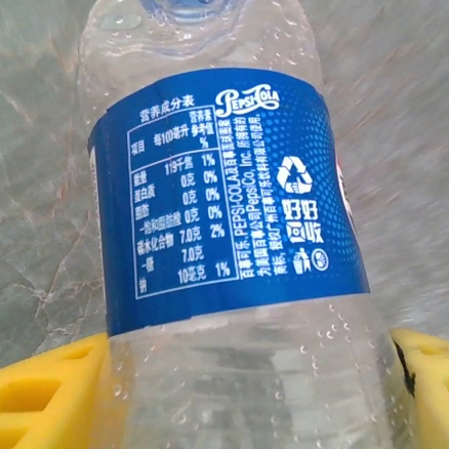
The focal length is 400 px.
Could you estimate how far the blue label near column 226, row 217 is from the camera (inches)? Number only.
2.5
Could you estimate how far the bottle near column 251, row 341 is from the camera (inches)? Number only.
2.2
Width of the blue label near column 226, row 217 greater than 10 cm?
No.
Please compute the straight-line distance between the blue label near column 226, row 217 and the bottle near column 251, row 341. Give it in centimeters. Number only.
1.9
